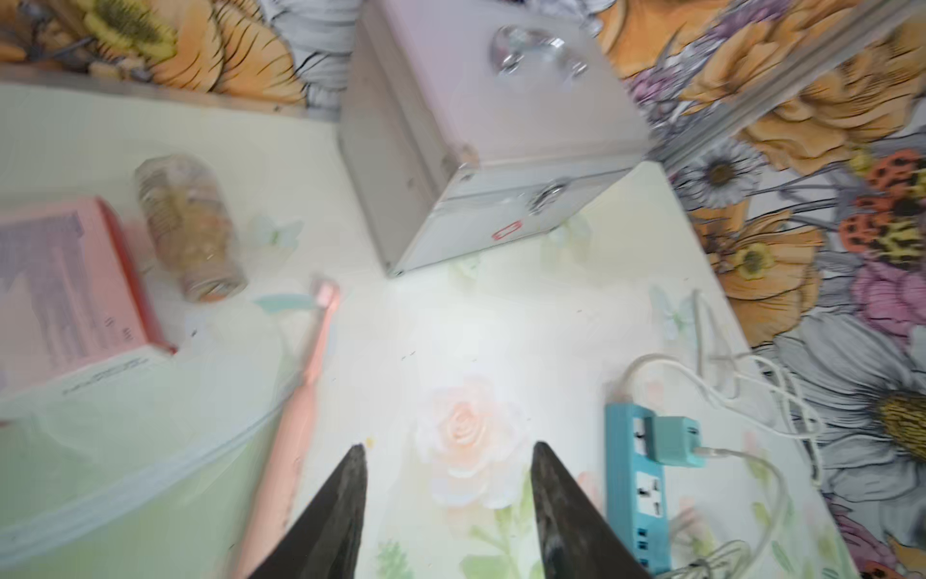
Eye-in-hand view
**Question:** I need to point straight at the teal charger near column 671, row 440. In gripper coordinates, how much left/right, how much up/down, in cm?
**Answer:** right: 22.0 cm, then down: 19.4 cm

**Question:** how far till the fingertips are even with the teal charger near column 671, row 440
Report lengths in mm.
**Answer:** approximately 161 mm

